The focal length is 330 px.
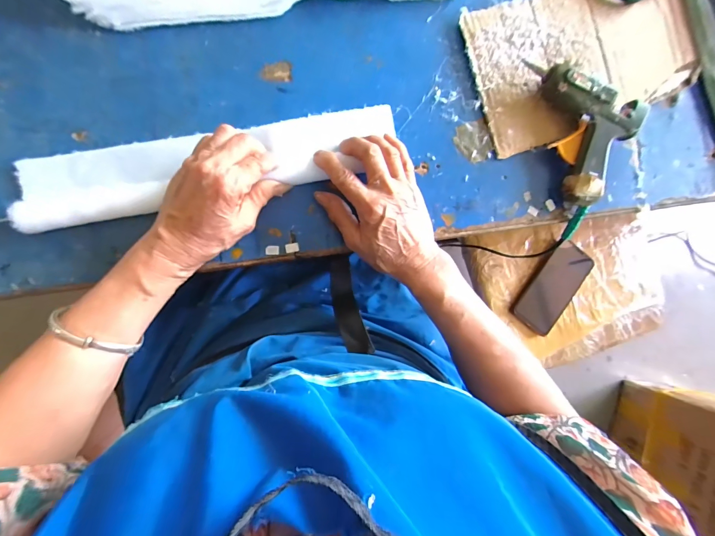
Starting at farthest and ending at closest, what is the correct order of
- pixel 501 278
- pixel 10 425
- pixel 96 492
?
pixel 501 278, pixel 10 425, pixel 96 492

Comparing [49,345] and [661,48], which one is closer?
[49,345]

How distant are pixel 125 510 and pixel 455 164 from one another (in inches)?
14.02

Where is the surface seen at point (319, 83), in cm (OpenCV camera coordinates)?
(-3.7, -17.9, 31.7)

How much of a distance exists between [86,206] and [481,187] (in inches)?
14.40

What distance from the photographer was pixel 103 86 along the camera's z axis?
0.287 m

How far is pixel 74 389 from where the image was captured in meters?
0.231

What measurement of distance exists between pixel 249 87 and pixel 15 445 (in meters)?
0.325

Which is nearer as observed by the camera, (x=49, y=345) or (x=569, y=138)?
(x=49, y=345)

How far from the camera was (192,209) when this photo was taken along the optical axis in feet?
0.822

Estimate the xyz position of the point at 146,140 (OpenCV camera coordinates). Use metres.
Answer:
(-0.192, -0.116, 0.297)

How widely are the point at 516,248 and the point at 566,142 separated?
283mm

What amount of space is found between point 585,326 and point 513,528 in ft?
1.844

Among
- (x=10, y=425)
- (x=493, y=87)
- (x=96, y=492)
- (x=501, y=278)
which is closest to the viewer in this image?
(x=96, y=492)

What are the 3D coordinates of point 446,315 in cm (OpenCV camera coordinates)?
(8.2, 4.4, 30.1)

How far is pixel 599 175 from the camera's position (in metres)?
0.335

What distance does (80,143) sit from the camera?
0.290 m

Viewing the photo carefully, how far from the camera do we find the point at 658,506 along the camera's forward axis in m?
0.195

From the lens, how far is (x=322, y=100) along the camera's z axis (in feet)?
1.041

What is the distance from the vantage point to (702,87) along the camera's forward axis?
0.372 m

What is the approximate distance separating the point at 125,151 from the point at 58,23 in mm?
117

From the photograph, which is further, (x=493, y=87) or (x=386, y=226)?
(x=493, y=87)

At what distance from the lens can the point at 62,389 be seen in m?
0.226
